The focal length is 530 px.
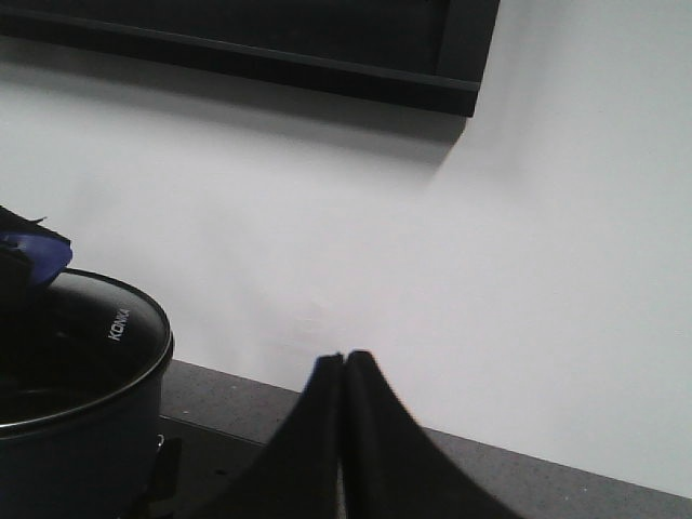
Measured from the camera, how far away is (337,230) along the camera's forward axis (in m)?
0.510

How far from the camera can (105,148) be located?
540 mm

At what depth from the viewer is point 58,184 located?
560mm

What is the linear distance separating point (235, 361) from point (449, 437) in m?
0.235

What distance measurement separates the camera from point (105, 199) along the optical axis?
21.76 inches

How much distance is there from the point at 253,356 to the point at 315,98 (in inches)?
10.76

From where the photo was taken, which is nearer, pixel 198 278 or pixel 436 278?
pixel 436 278

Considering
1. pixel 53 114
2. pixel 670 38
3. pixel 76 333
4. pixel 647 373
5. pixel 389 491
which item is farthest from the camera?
pixel 53 114

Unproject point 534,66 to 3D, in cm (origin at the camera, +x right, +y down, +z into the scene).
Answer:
(15.4, -15.2, 44.6)

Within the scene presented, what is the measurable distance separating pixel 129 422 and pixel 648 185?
433 mm

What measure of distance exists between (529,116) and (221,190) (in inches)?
11.60

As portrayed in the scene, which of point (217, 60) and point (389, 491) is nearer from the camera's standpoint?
point (389, 491)

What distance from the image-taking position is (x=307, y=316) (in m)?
0.540

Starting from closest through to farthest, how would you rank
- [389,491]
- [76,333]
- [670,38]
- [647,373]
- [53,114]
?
[389,491], [76,333], [670,38], [647,373], [53,114]

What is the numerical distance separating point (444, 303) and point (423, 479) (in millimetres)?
454

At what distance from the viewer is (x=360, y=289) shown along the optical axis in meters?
0.521

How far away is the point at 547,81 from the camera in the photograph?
0.447 meters

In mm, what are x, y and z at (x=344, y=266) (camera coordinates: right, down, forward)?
(-6, 18, 518)

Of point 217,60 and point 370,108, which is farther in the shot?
point 370,108

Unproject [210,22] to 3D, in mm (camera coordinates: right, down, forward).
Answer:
(-116, -187, 442)

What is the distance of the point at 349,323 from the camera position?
0.533 metres

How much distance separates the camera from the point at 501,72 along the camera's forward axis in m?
0.451

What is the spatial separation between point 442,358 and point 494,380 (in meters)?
0.054
